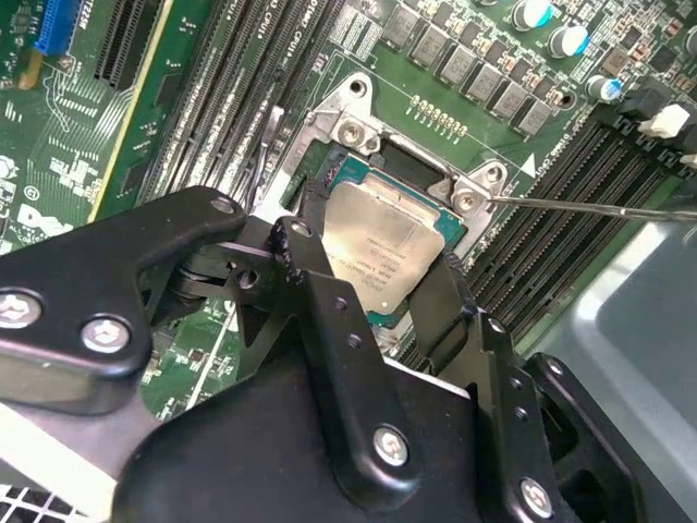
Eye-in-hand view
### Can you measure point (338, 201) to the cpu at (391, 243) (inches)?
0.9 inches.

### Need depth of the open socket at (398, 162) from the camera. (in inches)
5.9 inches.

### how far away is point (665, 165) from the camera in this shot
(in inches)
5.6 inches.

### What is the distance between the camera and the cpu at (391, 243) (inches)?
5.8 inches.

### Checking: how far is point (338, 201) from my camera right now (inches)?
5.5 inches.

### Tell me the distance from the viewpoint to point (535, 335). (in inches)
7.2 inches.

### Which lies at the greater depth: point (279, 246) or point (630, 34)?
Point (630, 34).

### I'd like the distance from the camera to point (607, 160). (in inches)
5.8 inches.

